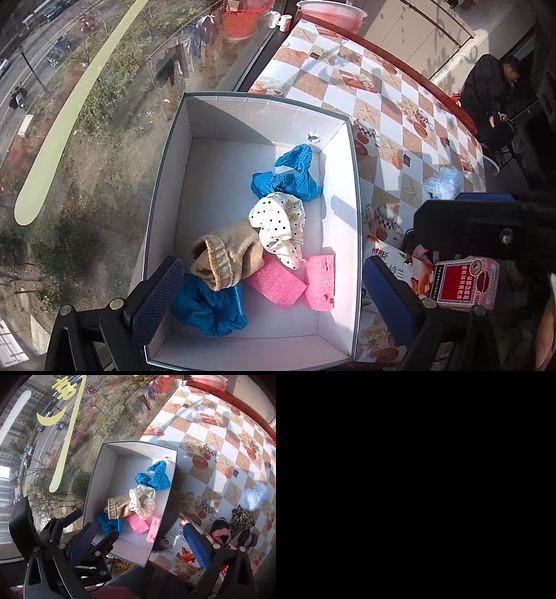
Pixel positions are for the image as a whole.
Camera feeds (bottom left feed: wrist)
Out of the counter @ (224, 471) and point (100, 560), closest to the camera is point (100, 560).
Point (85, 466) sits 1421mm from the camera.
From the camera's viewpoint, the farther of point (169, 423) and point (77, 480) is point (77, 480).
